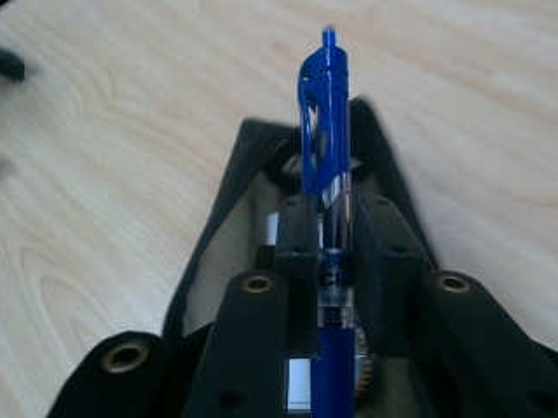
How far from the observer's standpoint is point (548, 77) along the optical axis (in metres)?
0.226

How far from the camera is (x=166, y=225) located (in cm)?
23.8

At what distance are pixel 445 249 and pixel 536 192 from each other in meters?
0.060

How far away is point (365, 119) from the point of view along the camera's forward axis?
0.176 meters

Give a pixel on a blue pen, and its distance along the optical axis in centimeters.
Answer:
(328, 175), 11.0 centimeters

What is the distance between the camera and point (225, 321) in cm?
6.5

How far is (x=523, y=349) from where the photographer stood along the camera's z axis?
0.055m

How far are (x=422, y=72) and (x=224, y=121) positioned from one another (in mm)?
138

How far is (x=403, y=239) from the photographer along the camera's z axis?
82 millimetres

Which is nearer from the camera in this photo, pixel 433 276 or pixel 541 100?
pixel 433 276

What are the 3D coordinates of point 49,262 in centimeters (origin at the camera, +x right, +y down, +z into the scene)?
(-14.4, 3.4, 24.4)

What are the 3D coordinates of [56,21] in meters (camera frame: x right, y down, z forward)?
(-0.204, -0.172, 0.355)

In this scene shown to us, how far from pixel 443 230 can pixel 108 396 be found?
0.611ft

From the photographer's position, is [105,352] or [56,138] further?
[56,138]

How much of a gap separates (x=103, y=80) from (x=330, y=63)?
253 mm

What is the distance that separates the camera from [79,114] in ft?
0.973

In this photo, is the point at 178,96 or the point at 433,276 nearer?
the point at 433,276

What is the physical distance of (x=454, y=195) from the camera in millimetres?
208

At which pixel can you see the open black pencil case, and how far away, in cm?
(215, 227), 15.5 cm
